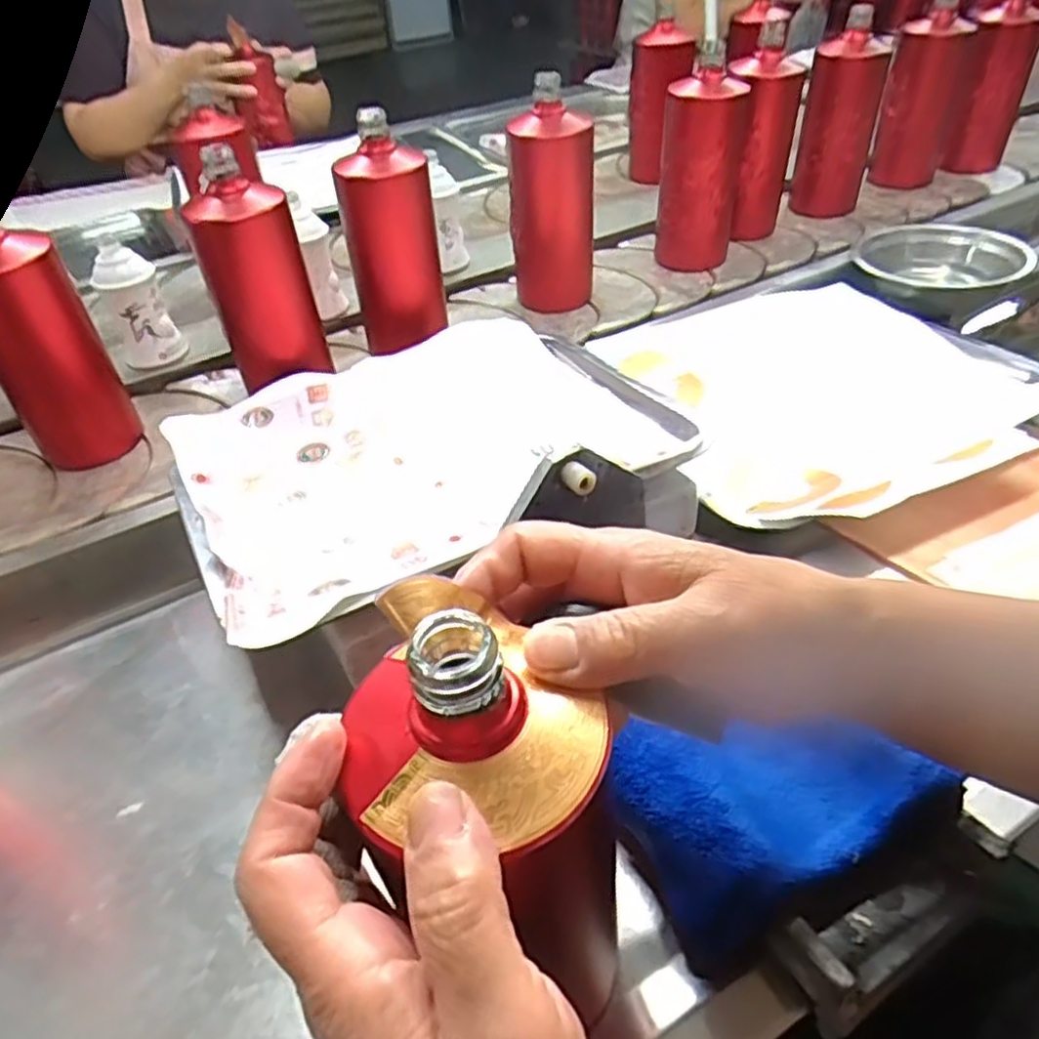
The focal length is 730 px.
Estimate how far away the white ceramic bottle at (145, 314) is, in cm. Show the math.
Endpoints: (108, 242), (163, 367)
Real size ~ 13.2 cm
Size in the image = sqrt((163 - 108)**2 + (367 - 242)**2) = 137 px
Distance = focal length * real size / size in the image = 730 * 13.2 / 137 = 70.3 cm
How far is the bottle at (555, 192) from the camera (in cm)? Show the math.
Endpoints: (549, 70), (549, 313)
Real size ~ 24.6 cm
Size in the image = 313 - 70 = 243 px
Distance = focal length * real size / size in the image = 730 * 24.6 / 243 = 73.9 cm
